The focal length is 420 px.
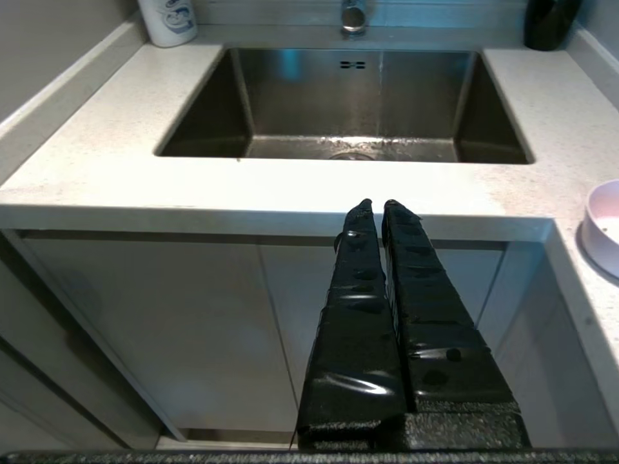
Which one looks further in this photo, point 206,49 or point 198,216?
point 206,49

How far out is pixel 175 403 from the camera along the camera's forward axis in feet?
3.00

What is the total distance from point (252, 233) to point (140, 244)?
0.15 metres

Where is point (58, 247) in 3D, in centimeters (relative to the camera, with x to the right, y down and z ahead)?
(-31.8, 2.0, 56.2)

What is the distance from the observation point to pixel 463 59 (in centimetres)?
77.6

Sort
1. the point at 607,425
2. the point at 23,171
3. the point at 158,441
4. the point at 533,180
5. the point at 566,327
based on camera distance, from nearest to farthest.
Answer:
the point at 607,425, the point at 566,327, the point at 533,180, the point at 23,171, the point at 158,441

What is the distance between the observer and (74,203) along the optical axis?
491 millimetres

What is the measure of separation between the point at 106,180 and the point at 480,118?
0.60m

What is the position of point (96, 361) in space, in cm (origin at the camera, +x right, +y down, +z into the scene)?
(-41.0, 25.2, 84.3)

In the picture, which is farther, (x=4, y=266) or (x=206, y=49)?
(x=206, y=49)

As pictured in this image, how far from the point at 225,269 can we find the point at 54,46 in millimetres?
405

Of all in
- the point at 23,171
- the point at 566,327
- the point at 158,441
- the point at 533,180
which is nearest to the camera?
the point at 566,327

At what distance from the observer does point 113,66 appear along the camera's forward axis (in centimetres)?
73.5

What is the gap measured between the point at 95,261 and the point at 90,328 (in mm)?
204

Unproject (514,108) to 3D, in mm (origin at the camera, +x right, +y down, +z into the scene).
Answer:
(306, -184, 592)

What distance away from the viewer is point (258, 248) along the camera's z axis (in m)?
0.52

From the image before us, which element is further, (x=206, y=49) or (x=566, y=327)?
(x=206, y=49)

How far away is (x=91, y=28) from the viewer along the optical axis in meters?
0.70

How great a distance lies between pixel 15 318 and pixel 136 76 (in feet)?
1.38

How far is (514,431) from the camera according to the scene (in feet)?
0.20

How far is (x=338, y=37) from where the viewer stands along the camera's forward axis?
32.49 inches

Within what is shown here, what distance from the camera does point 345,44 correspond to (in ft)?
2.64

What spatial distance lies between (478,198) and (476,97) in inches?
15.18
